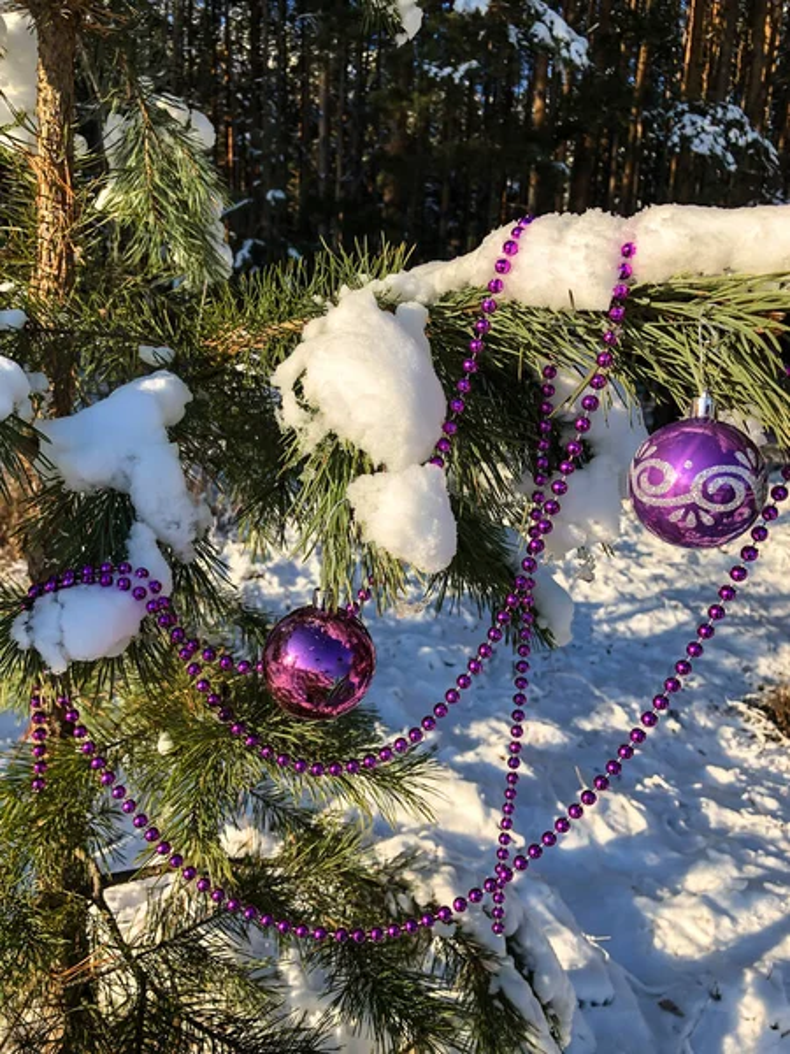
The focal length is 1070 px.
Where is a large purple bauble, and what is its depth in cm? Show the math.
Position in the image: (697, 483)
Endpoints: (629, 485), (766, 480)
Span in pixels = sqrt((766 - 629)^2 + (485 - 480)^2) = 137 px
True span: about 8.0 cm
Depth = focal length * true span / span in pixels = 1070 * 8.0 / 137 = 62.5 cm
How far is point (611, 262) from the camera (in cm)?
59.4
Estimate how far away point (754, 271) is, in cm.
57.3
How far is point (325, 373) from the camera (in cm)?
61.1
